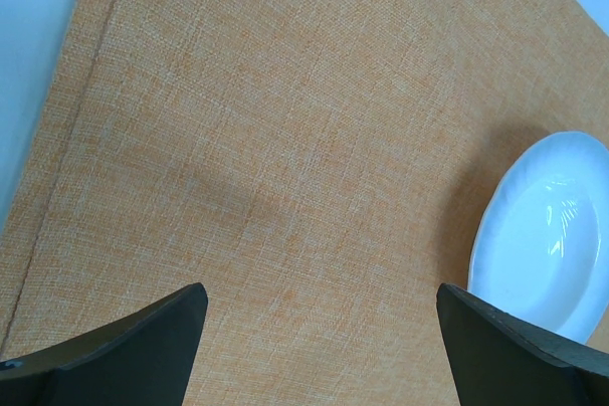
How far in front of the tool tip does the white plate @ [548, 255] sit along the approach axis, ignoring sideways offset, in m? 0.080 metres
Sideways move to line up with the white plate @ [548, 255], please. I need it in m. right: 0.185 metres
